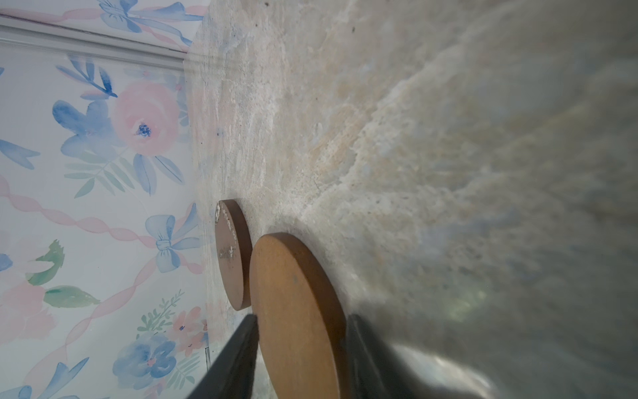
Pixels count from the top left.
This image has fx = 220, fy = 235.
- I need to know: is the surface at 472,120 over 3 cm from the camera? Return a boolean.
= True
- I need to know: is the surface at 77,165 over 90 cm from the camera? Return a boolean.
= False
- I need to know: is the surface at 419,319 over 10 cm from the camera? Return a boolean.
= False
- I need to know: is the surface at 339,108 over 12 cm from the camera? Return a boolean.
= False
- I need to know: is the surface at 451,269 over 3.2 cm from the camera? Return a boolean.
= True
